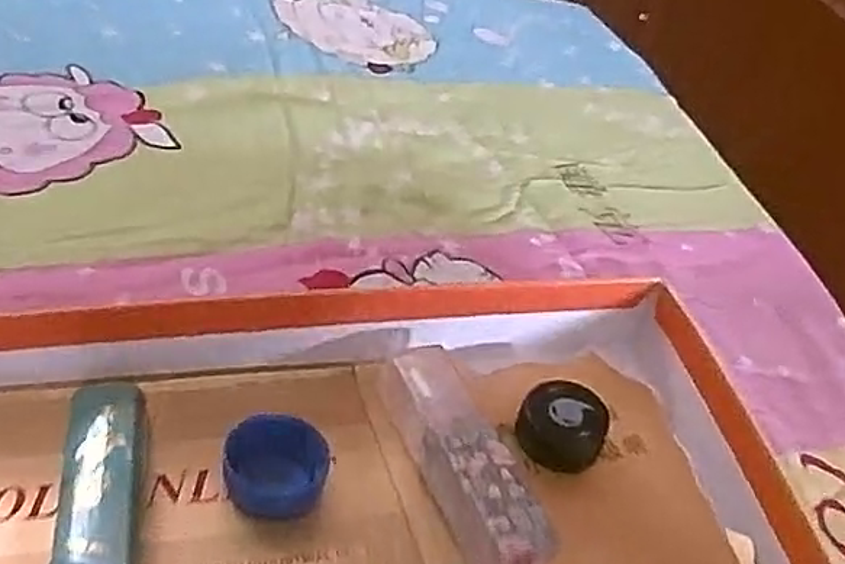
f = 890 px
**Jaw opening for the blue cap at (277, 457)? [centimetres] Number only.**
3

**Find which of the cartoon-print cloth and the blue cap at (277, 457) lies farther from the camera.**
cartoon-print cloth

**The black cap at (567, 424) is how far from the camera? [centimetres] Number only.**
27

